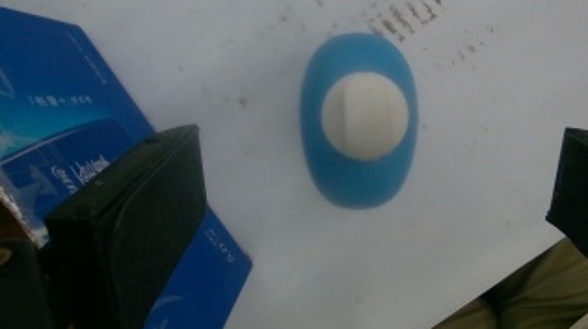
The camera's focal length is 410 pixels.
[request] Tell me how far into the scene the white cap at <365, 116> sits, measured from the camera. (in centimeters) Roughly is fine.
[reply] Approximately 14 cm
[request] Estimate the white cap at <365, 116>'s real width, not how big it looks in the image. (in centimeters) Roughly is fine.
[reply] Approximately 3 cm
